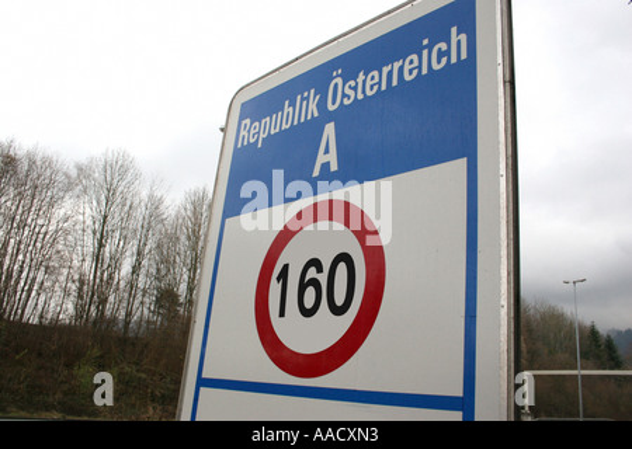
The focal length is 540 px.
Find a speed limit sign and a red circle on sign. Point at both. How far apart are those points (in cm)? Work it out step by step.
Speed limit sign: pixel (319, 295), depth ~ 217.0 cm
Red circle on sign: pixel (365, 306), depth ~ 199.9 cm
Offset across the image ~ 17.1 cm
Depth offset = 217.0 - 199.9 = 17.1 cm
Total distance = sqrt(offset across the image**2 + depth offset**2) = sqrt(17.1**2 + 17.1**2) = 24.2 cm
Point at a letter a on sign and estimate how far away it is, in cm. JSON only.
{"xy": [332, 150], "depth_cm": 237.0}
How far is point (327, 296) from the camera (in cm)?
213.5
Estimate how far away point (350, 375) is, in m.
1.944
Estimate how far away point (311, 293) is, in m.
2.203
